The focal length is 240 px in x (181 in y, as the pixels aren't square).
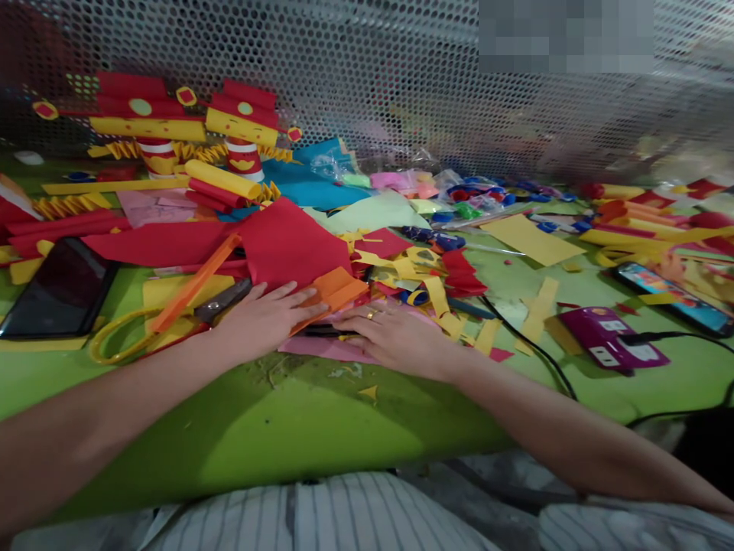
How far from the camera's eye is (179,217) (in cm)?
31.4

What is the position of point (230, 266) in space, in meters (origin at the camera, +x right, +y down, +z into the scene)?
(-0.175, -0.015, 0.281)

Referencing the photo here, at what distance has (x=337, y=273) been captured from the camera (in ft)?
1.066

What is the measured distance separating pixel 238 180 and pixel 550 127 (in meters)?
0.774

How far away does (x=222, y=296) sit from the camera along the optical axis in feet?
0.834

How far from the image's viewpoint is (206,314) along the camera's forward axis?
0.757 ft

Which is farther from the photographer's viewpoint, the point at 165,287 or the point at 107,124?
the point at 107,124

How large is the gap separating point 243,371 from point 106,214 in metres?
0.350

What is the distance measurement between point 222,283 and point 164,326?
9.1 centimetres

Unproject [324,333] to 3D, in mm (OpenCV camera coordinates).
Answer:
(-49, 89, 270)

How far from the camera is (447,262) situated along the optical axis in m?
0.417

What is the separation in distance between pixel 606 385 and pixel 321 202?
1.636ft

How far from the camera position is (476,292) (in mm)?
361

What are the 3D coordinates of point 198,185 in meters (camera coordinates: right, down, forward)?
(-0.263, -0.190, 0.332)

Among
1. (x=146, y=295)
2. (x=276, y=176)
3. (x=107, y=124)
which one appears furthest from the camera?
(x=276, y=176)

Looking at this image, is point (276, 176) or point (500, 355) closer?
point (500, 355)

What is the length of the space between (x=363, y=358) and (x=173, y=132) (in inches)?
19.45

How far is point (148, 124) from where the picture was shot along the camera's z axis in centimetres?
28.7

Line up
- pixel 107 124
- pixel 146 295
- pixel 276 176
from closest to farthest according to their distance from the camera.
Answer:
1. pixel 146 295
2. pixel 107 124
3. pixel 276 176

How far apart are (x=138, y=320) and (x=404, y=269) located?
34.7cm

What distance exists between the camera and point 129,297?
0.219 meters

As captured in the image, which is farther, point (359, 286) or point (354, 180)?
point (354, 180)

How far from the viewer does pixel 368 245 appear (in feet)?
1.299
